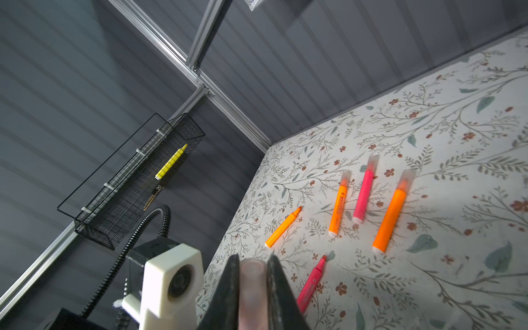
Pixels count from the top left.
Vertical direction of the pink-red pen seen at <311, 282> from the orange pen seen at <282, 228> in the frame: down
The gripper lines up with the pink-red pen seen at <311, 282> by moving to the right.
